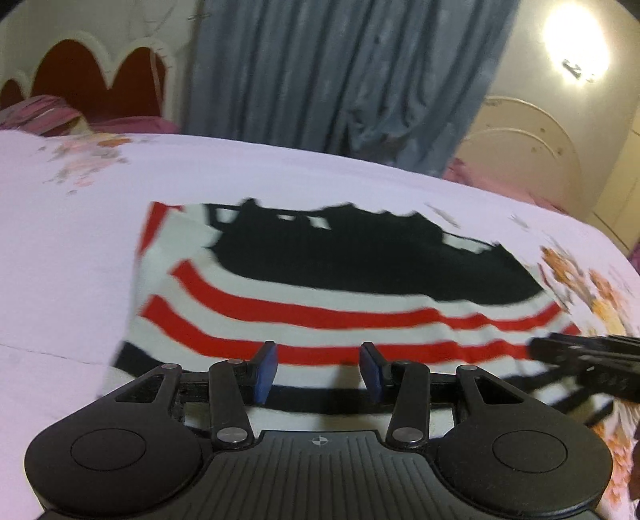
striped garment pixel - (320, 296)
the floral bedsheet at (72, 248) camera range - 20.3 cm
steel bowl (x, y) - no steel bowl in view
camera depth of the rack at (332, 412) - not found
